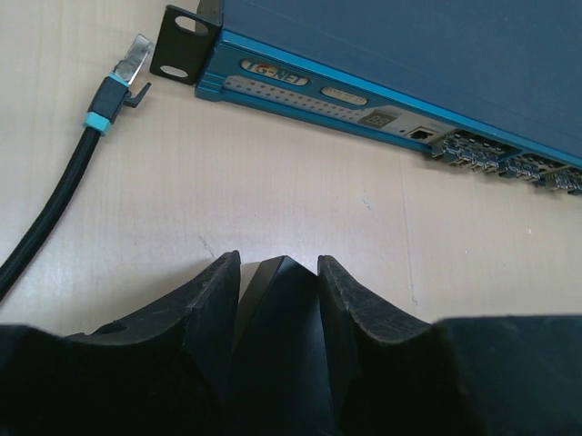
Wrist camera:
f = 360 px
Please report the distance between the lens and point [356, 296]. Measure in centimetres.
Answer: approximately 9.6 cm
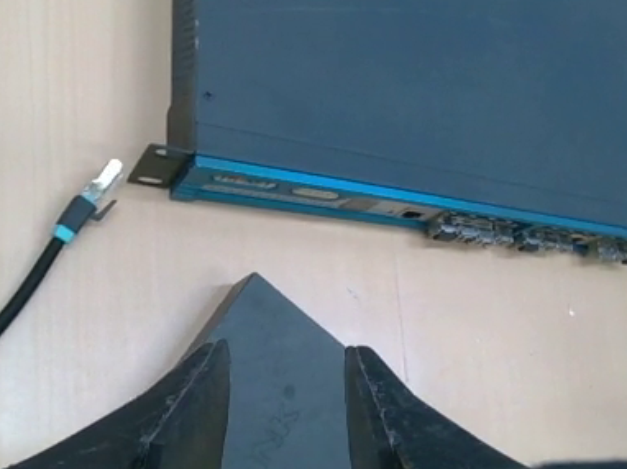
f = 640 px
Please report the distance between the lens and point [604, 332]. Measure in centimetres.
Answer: approximately 42.9 cm
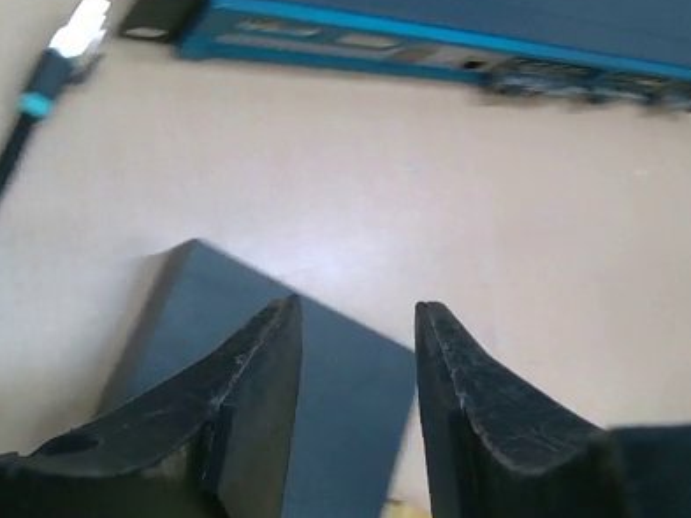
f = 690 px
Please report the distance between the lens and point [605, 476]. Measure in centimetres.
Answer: approximately 3.2 cm
